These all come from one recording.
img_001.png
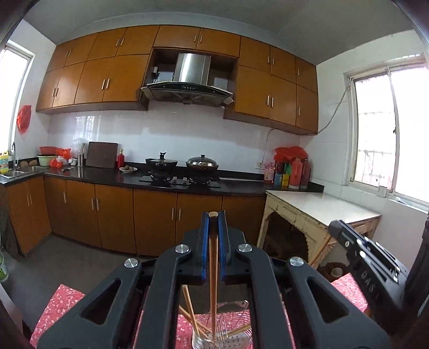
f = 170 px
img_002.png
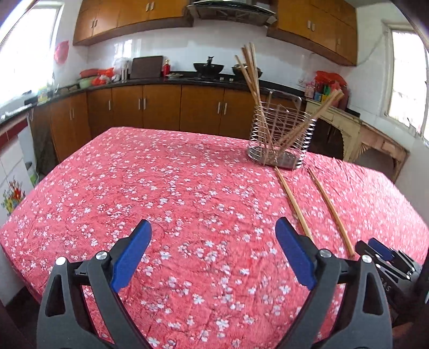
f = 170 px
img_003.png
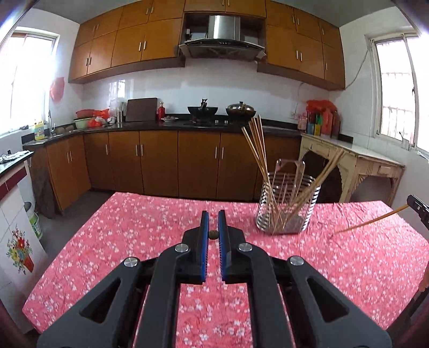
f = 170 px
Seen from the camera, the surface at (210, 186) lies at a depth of 1.6 m.
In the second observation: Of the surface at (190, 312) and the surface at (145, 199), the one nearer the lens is the surface at (190, 312).
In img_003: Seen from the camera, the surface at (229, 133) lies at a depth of 1.4 m.
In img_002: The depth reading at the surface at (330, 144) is 1.3 m.
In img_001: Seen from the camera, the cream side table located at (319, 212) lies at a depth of 0.8 m.
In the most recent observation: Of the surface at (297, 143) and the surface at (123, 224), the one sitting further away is the surface at (297, 143).
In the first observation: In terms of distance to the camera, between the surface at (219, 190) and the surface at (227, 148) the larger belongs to the surface at (227, 148).
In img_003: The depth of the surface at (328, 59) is 1.2 m.
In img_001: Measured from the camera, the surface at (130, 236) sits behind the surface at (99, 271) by 0.3 m.
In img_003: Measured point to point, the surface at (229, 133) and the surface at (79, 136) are 1.6 m apart.
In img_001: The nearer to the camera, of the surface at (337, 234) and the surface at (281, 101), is the surface at (337, 234).
